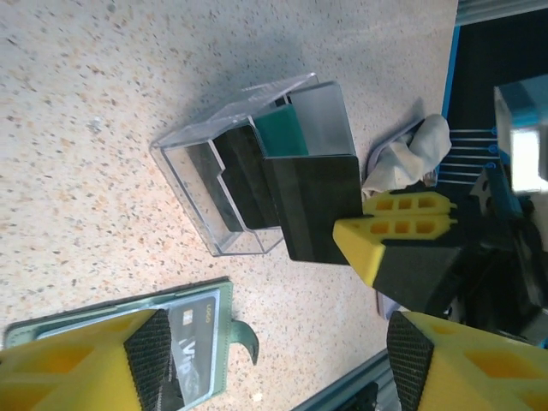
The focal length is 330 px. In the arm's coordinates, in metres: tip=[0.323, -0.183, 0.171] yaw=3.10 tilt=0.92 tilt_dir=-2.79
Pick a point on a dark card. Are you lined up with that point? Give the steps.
Dark card: at (312, 205)
Spot straight below the gripper: (72, 234)
Error right in the image ≈ 0.100 m
Error up in the image ≈ 0.015 m
Image right, in the arm's axes = (cos(yaw), sin(yaw)) = (cos(3.10), sin(3.10)) = (-0.999, 0.042)
Image up, in the arm's axes = (-sin(yaw), cos(yaw)) = (-0.042, -0.999)
Move = error right × image right + error up × image up = 0.100 × (-0.999, 0.042) + 0.015 × (-0.042, -0.999) = (-0.101, -0.011) m
New position = tip + move = (0.323, -0.183) + (-0.101, -0.011) = (0.222, -0.194) m
Length of the move = √((-0.101)² + (-0.011)²) = 0.102 m
Lined up (within 0.02 m)? 0.102 ≥ 0.02, so no
